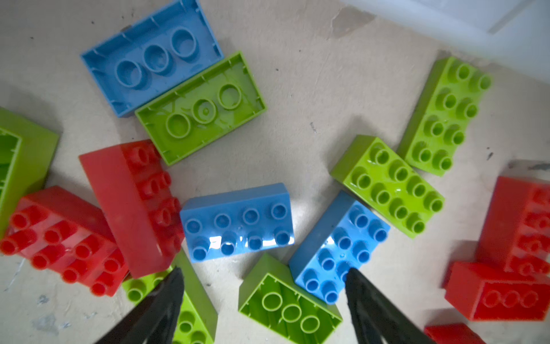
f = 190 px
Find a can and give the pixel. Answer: I'd need a view that shows the can, and this one doesn't.
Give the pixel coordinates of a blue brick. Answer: (339, 247)
